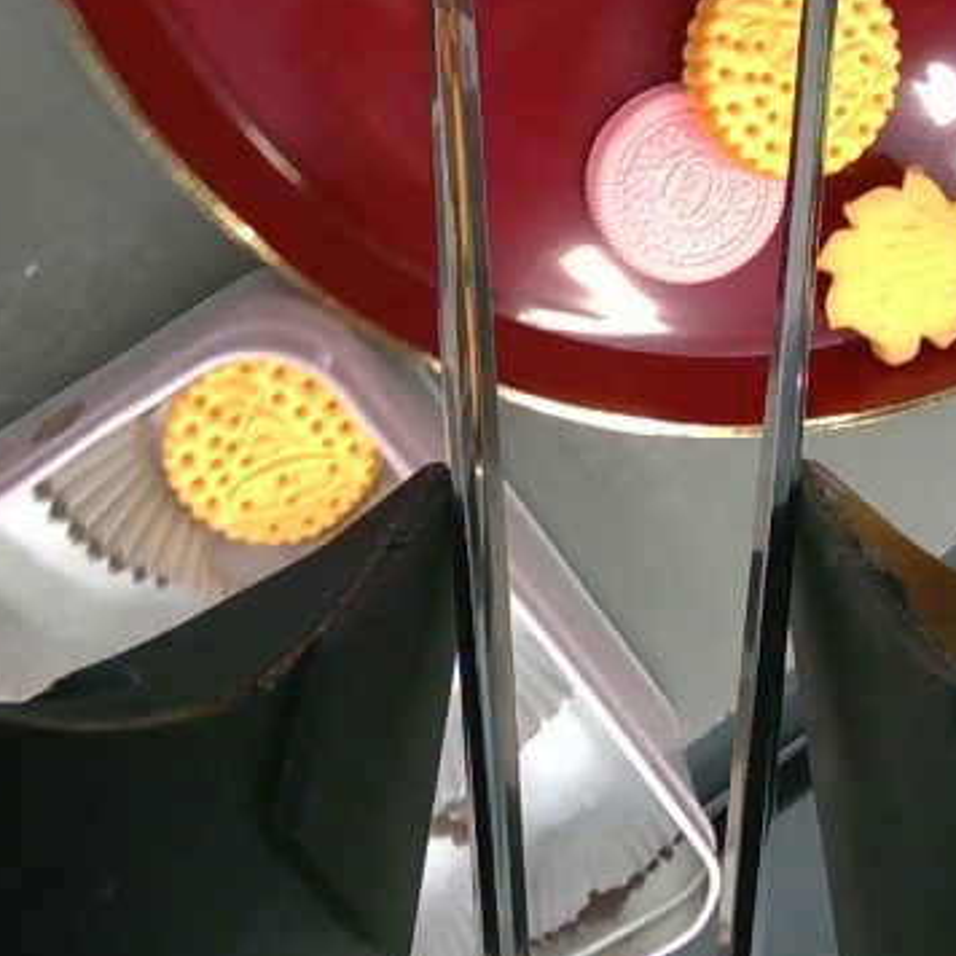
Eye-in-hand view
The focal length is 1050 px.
Which is horizontally closer to the right edge of the image, the pink cookie seen at (683, 216) or the orange round cookie seen at (269, 457)?
the pink cookie

Would moving the gripper leftward in the image take it from the orange round cookie seen at (269, 457) toward the pink cookie seen at (683, 216)?
no

From the camera's view, is it false that the orange flower cookie seen at (909, 264) is to the right of the gripper?
no

